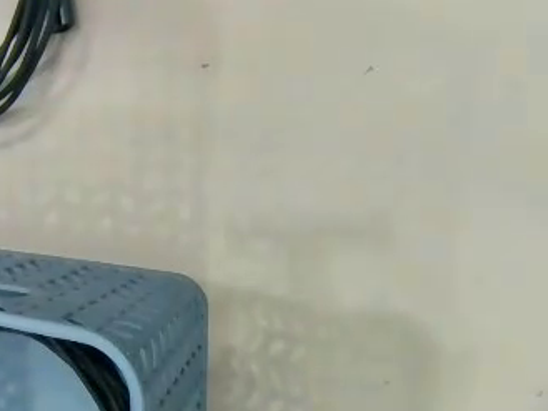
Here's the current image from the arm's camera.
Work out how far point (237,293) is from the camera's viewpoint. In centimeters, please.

Approx. 31.5 cm

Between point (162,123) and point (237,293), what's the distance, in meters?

Approx. 0.098 m

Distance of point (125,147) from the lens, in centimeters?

Approx. 31.5 cm

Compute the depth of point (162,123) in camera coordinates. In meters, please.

Approx. 0.311 m

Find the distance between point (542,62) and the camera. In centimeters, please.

Approx. 28.1 cm

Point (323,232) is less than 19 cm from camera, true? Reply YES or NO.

NO

